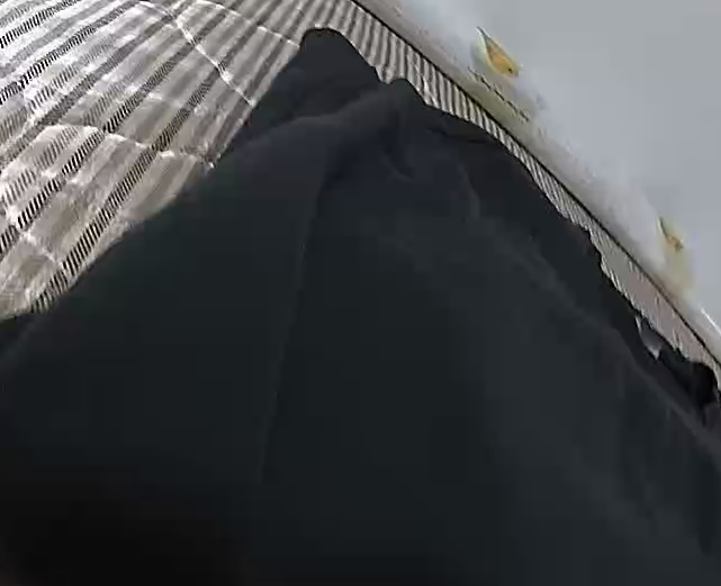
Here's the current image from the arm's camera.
How far from the camera would you say the point at (276, 72) is? Use meters.
Answer: 0.300 meters
Is the distance from the camera to the point at (704, 176) smaller than the distance from the camera to the point at (403, 20)? (Y/N)
Answer: N
Between the point at (194, 422) and the point at (449, 27), which is further from where the shot was taken?
Answer: the point at (449, 27)
Depth to the point at (703, 100), please. Use meters.
Answer: 0.560 meters
From this vantage point, how far off is the point at (598, 243)? Use meters.
Answer: 0.525 meters
Can you estimate how far the point at (403, 20) is from the point at (704, 176)? Use meters.
Answer: 0.330 meters
